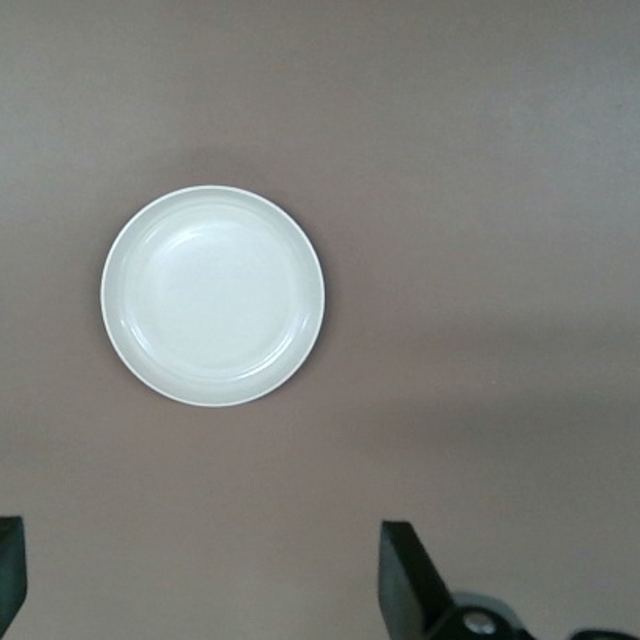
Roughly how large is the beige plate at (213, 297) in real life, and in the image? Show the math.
Actual size ≈ 20.0 cm
Edges: (100, 296), (325, 296)
Size in pixels = 325 - 100 = 225 px
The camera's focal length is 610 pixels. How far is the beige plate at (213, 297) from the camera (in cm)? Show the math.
Depth = focal length * actual size / size in pixels = 610 * 20.0 / 225 = 54.2 cm
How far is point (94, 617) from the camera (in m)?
0.624
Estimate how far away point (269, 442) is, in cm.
58.4
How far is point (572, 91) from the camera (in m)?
0.519
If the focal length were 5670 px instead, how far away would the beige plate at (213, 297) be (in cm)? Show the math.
Depth = focal length * actual size / size in pixels = 5670 * 20.0 / 225 = 504.0 cm
